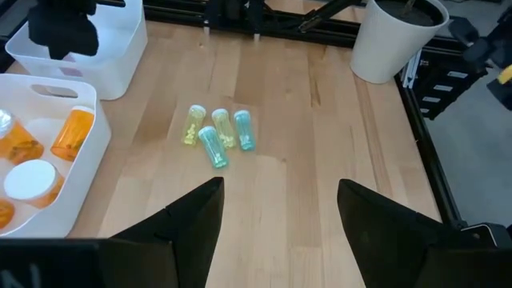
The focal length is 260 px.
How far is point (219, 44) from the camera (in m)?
0.54
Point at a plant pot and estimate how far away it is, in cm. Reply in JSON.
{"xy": [390, 40], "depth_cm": 44.2}
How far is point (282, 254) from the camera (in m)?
0.33
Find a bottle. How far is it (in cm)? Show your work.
Location: (219, 114)
Edges: (218, 109), (230, 147)
Apparent span = √((230 - 218)² + (147 - 109)²) = 40 px
Real span ≈ 6.4 cm
Depth = focal length × real span / apparent span = 260 × 6.4 / 40 = 41.6 cm
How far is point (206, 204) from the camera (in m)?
0.08
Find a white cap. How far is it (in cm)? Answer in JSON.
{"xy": [33, 177], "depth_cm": 27.3}
